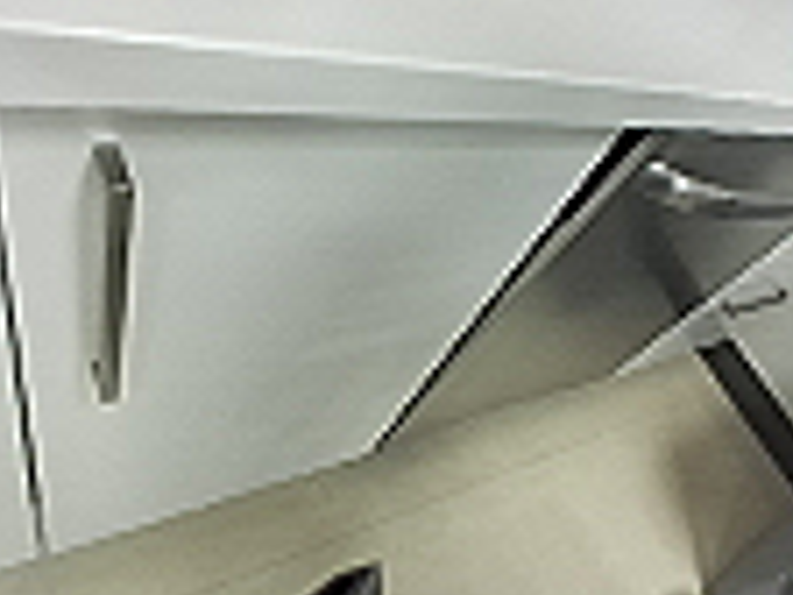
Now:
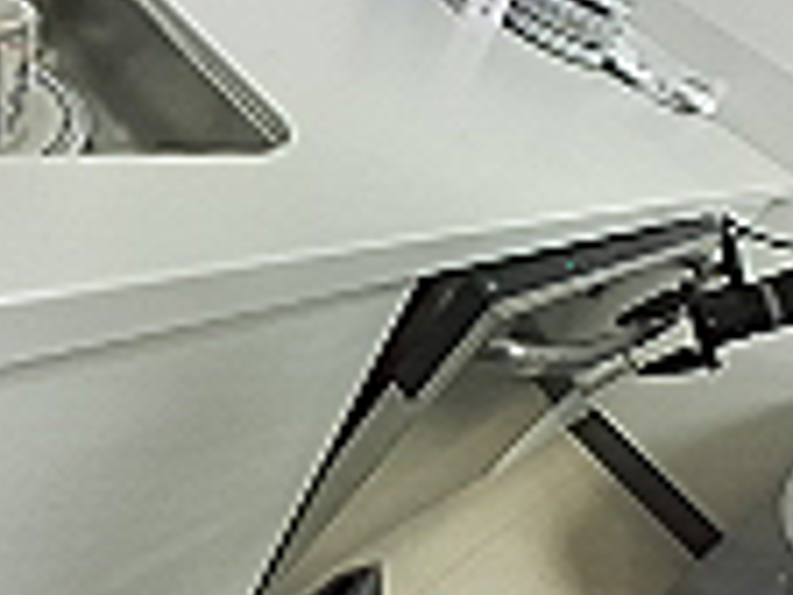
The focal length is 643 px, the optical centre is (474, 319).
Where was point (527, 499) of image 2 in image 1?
[644, 407]
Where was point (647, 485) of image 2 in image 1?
[769, 422]
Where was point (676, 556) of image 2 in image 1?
[782, 496]
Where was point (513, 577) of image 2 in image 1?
[617, 471]
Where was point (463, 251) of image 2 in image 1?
[670, 111]
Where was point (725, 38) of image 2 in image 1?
out of view
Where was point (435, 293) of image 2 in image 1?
[627, 155]
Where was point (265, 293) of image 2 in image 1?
[500, 108]
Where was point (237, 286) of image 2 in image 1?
[483, 93]
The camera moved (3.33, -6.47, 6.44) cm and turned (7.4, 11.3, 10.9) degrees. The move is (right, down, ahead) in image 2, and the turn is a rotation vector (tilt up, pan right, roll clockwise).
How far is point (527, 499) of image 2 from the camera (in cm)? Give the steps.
In image 1: (644, 407)
Lens distortion: small
Without the rotation = (644, 407) rotated by (-7.4, -11.3, -10.9) degrees = (537, 467)
Shift in y = 467 − 499 = -32 px
Pixels from centre = 467 − 319 = 148 px
Depth = (focal length × move down − pixels from centre × move ahead) / shift = (643 × (-6.47) − 148 × 6.44) / (-32) = (-4160.21 − 953.12) / (-32) = -5113.33 / (-32) = 159.8 cm
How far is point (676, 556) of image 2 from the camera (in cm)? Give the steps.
In image 1: (782, 496)
Lens distortion: small
Without the rotation = (782, 496) rotated by (-7.4, -11.3, -10.9) degrees = (680, 523)
Shift in y = 523 − 556 = -33 px
Pixels from centre = 523 − 319 = 204 px
Depth = (focal length × move down − pixels from centre × move ahead) / shift = (643 × (-6.47) − 204 × 6.44) / (-33) = (-4160.21 − 1313.76) / (-33) = -5473.97 / (-33) = 165.9 cm
